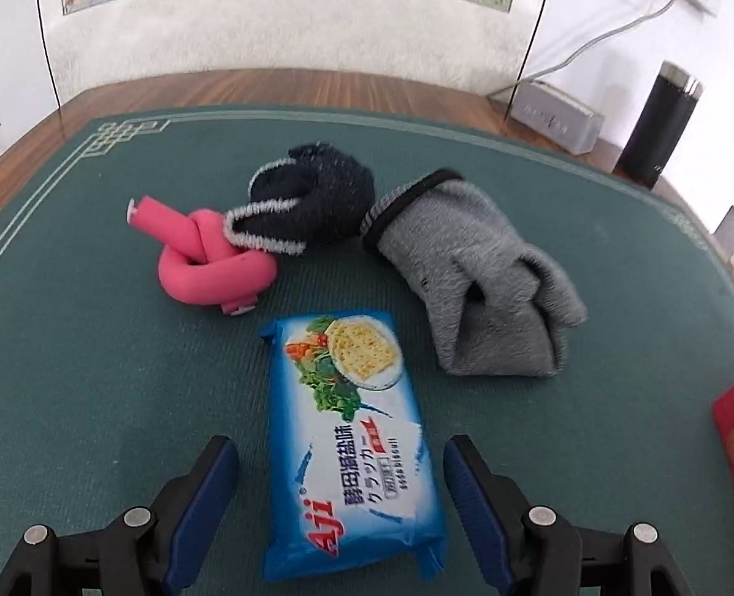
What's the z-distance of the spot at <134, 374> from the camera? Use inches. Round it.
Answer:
5 in
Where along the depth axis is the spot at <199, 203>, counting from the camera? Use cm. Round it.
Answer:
20 cm
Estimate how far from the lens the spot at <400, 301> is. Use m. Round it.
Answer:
0.17 m
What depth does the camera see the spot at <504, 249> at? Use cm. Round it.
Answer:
12 cm
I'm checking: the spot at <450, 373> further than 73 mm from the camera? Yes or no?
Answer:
Yes
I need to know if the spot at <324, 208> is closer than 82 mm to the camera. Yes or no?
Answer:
No
